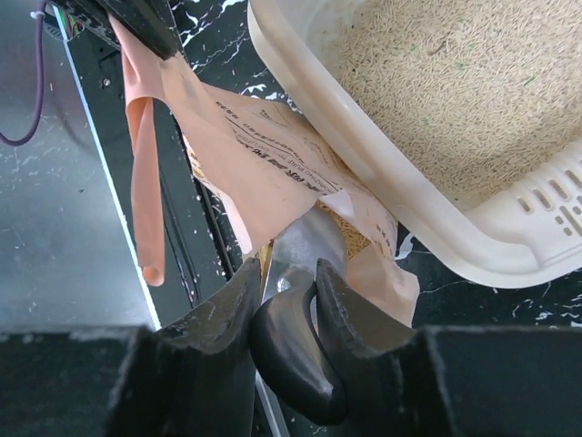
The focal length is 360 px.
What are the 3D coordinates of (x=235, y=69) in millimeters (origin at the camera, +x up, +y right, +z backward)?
(181, -70, -420)

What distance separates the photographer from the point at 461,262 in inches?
10.97

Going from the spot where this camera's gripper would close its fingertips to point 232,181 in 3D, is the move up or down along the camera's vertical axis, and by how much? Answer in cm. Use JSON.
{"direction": "up", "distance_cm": 3.6}

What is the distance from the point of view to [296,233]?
16.3 cm

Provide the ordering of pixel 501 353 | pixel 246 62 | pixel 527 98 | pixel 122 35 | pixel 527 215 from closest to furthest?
pixel 501 353 → pixel 122 35 → pixel 527 215 → pixel 527 98 → pixel 246 62

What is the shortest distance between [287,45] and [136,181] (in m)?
0.18

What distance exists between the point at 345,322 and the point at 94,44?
21.45 inches

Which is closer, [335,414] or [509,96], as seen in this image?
[335,414]

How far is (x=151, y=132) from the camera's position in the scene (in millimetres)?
125

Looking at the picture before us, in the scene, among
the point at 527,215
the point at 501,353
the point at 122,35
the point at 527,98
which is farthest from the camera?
the point at 527,98

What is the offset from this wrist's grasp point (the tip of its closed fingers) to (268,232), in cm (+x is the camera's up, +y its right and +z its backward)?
(1.5, -0.9, -0.1)

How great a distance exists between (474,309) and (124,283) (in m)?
0.44

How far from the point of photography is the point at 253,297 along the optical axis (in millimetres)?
107

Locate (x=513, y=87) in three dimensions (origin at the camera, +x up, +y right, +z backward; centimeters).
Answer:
(12.1, 19.7, -31.8)

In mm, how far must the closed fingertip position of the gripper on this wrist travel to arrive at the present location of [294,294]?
37

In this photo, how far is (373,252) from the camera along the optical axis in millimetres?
217

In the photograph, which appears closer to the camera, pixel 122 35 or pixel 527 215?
pixel 122 35

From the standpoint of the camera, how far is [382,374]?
4.9 cm

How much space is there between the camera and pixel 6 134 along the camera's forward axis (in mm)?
538

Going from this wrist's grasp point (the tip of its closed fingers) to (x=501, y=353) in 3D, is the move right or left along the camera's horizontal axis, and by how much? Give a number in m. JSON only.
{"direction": "right", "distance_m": 0.021}

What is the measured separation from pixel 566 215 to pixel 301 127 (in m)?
0.21

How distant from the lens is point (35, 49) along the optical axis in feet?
1.64

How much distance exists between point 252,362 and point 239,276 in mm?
30

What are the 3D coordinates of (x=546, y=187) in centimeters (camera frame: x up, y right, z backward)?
(2.6, 18.7, -26.1)

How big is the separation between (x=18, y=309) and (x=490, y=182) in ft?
2.27

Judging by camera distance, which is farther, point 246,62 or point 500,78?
point 246,62

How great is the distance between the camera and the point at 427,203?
26.2 centimetres
